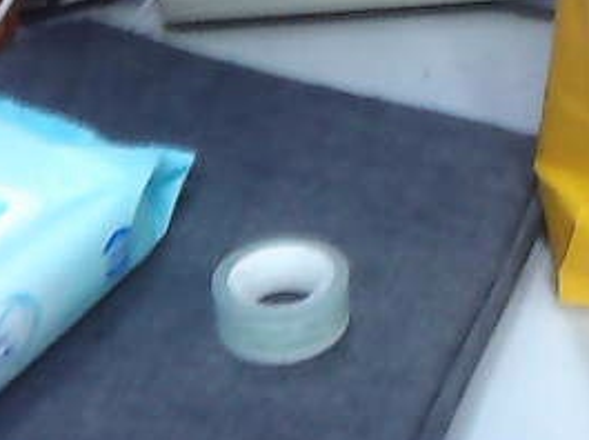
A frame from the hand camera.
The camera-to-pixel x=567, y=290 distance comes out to 15.0 in.
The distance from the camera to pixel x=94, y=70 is 19.7 in.
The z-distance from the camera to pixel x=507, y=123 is 19.1 in.
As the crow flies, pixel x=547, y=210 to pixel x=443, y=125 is 3.5 in.
